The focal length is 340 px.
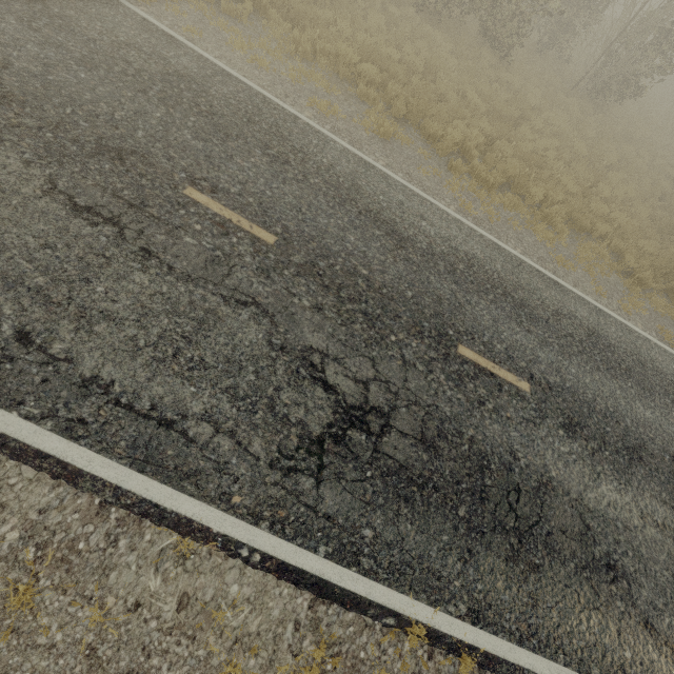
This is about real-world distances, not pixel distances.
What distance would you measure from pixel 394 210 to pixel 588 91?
1802 cm

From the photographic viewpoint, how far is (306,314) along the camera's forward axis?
4.89m

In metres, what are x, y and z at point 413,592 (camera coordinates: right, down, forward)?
(0.88, 2.93, 3.86)

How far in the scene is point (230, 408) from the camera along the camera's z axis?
3975 mm

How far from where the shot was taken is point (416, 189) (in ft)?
25.0

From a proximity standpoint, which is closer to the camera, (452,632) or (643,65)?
(452,632)

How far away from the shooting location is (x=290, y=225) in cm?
553

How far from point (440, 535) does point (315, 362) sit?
2694 mm

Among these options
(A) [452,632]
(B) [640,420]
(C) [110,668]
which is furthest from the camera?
(B) [640,420]

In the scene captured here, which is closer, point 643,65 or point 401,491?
point 401,491

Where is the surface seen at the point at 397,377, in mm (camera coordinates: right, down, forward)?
(894, 599, 4977)

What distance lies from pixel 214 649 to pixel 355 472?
2.11 m

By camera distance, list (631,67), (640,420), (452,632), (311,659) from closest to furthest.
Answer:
(311,659) < (452,632) < (640,420) < (631,67)

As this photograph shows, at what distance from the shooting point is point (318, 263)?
538 cm

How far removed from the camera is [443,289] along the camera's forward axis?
624 cm

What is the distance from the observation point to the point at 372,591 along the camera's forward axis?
3.73 metres

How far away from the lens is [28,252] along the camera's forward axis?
3908mm

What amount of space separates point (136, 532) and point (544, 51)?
24.5m

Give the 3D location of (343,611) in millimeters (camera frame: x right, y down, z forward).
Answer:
(74, 2967, 3645)

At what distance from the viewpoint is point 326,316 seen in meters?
5.00

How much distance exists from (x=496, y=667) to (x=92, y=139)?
28.3 ft

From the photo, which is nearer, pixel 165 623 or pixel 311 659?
pixel 165 623

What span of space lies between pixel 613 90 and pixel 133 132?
2111 cm
